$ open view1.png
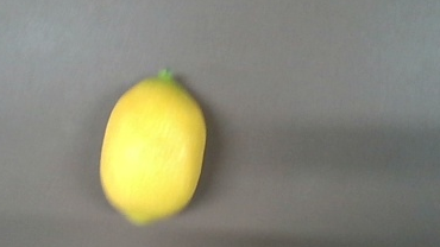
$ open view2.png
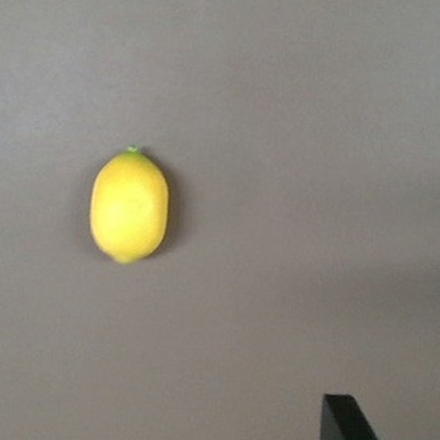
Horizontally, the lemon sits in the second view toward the left.
